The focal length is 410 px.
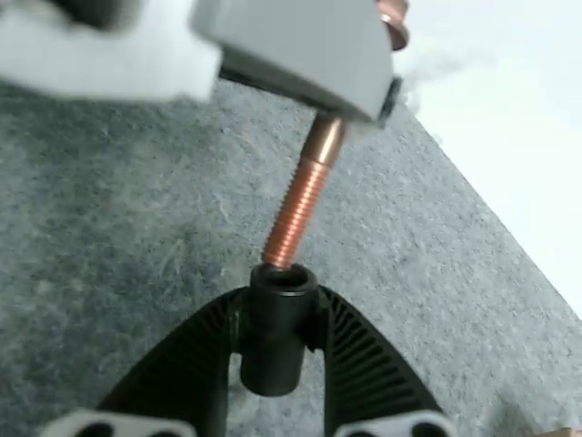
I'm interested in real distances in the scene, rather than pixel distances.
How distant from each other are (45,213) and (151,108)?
3.80 inches

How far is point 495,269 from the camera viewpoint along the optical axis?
37.0 centimetres

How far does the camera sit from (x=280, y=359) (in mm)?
109

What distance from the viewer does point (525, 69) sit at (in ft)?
1.28

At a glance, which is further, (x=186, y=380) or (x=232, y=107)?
(x=232, y=107)

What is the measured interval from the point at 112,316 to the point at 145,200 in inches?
2.50

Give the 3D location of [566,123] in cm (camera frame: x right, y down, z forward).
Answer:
(24.5, -8.8, 37.9)

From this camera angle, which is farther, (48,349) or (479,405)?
(479,405)

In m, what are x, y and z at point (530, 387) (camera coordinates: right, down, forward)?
(0.168, 0.124, 0.302)

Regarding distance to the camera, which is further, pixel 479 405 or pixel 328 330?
pixel 479 405

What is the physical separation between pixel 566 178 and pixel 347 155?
21.8 cm

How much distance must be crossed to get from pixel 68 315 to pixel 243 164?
137mm

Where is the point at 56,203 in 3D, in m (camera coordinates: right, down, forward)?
(-0.111, -0.007, 0.186)

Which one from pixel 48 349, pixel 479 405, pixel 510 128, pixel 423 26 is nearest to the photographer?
pixel 48 349

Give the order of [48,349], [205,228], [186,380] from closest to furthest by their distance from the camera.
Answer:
[186,380] → [48,349] → [205,228]

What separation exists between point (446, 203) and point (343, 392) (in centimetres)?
33.9

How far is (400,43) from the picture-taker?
4.00 inches

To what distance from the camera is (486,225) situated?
0.41 metres

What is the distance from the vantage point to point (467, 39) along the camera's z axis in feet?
1.37

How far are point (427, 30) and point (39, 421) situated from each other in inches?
18.20

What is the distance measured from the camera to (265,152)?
0.28 metres

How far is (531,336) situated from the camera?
342 millimetres

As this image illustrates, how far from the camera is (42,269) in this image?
16.8 cm
